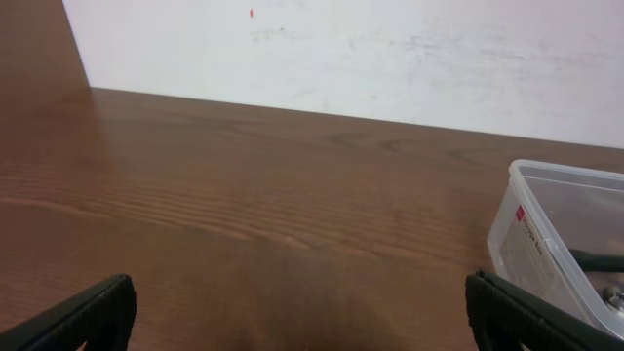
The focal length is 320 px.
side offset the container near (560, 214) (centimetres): right 25
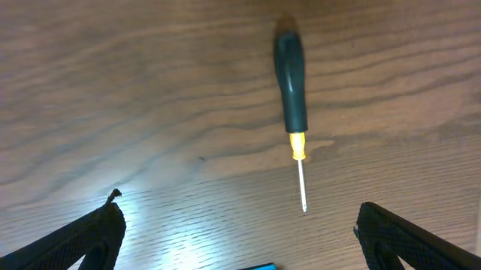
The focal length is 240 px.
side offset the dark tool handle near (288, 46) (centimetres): right 4
